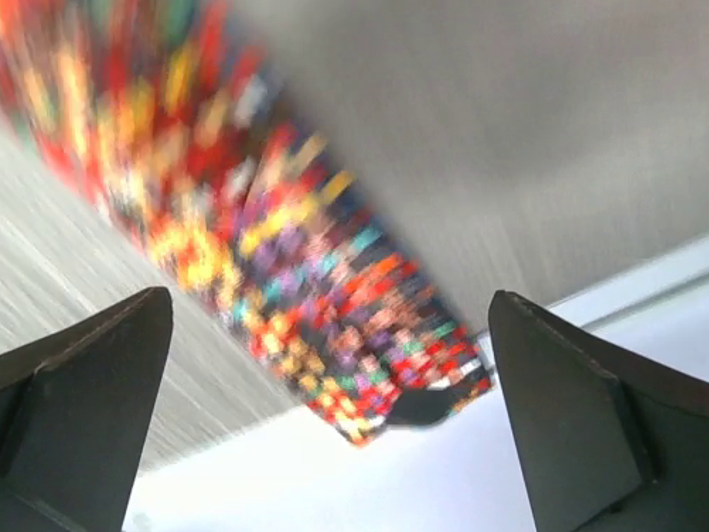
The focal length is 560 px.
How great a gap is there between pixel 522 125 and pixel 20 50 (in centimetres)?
15.7

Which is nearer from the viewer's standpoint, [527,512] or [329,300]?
[329,300]

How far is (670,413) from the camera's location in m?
0.073

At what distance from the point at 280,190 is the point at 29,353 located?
10.7 cm

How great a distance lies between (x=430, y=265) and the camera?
21.6cm

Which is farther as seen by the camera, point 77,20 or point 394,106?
point 394,106

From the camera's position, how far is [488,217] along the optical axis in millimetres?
206

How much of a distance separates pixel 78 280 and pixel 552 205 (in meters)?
0.177

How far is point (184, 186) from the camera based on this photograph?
182 mm

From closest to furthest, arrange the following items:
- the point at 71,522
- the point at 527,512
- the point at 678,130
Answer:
the point at 71,522, the point at 678,130, the point at 527,512

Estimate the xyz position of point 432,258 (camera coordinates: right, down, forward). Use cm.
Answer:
(3.0, -0.3, 21.4)

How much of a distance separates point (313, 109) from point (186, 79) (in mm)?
40

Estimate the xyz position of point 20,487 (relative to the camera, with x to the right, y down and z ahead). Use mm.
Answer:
(-49, 32, 80)

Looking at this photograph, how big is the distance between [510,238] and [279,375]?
0.115 metres

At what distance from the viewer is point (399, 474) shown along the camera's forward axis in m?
0.324

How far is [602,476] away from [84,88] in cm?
16.3

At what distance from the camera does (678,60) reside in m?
0.181

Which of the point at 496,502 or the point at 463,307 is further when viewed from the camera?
the point at 496,502

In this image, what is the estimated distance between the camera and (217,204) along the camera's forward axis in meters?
0.188

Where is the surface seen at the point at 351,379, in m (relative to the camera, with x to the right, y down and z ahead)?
(-0.001, 0.051, 0.252)

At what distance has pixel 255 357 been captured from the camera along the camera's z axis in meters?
0.237

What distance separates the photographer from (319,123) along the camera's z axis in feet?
0.578

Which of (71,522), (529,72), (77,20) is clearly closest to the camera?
(71,522)
